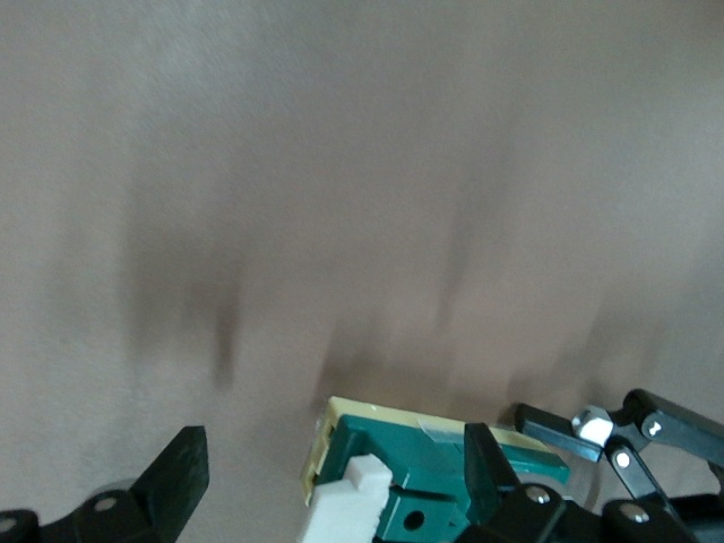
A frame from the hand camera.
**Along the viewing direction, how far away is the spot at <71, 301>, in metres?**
0.155 metres.

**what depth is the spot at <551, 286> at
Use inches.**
8.6 inches.

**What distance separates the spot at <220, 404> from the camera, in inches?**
7.1 inches.

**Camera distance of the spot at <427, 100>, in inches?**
7.1 inches.

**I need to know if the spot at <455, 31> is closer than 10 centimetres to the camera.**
No.

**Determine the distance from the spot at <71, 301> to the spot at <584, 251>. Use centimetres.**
22.7 centimetres.

